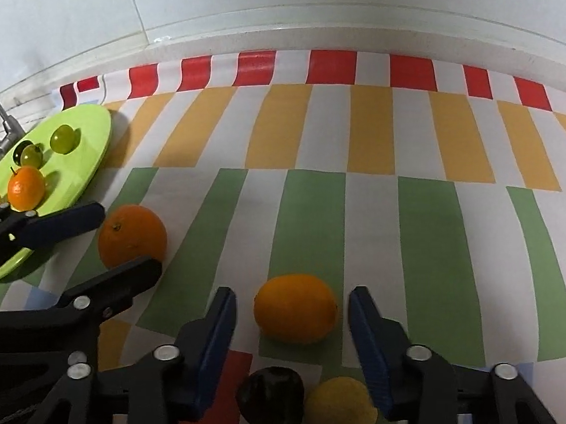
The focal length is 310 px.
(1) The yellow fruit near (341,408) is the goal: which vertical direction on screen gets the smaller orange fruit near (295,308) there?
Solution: down
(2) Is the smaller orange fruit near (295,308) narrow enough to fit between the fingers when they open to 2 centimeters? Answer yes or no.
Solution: no
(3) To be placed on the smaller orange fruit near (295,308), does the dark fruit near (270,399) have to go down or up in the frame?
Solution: up
